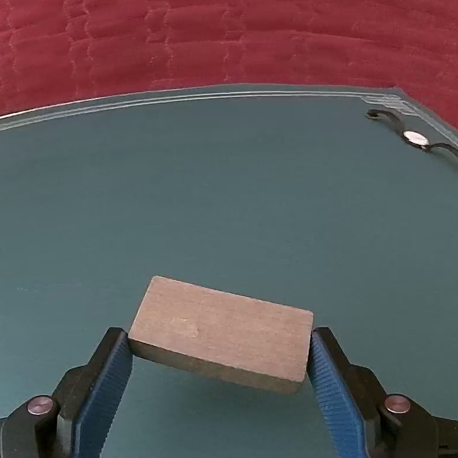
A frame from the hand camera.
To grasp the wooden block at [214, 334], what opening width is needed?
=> 2.9cm
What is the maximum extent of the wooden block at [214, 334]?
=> 5.9cm
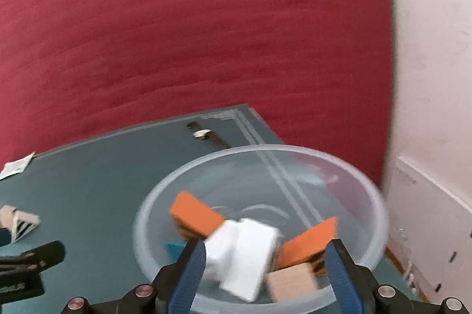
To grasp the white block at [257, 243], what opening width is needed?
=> 2.9cm
